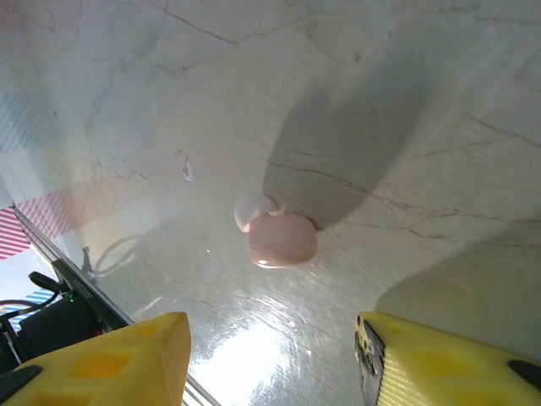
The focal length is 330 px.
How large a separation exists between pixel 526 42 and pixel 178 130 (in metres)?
0.098

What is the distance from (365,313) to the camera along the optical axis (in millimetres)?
86

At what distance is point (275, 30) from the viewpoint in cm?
7.5

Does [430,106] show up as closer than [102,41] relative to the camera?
Yes

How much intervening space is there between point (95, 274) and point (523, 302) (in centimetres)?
32.7

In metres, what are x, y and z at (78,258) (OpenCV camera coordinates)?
(-0.193, 0.056, 0.338)

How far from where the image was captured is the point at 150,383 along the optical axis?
2.57 inches

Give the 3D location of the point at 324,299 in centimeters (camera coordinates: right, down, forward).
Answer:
(1.7, 2.9, 10.0)

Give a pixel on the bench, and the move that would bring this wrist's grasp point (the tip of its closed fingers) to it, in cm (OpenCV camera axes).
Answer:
[406, 101], offset (2.5, -5.4, -3.1)

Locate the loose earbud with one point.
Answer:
[281,239]

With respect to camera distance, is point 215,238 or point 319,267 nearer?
point 319,267

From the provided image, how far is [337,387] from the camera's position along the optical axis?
0.373ft

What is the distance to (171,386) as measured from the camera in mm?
77

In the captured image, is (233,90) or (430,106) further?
(233,90)

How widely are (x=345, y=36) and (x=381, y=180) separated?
0.030 metres

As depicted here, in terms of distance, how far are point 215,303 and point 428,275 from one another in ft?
0.344

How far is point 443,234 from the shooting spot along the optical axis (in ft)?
0.220

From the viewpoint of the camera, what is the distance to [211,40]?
0.090m

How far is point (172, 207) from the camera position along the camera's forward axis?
14.5 centimetres
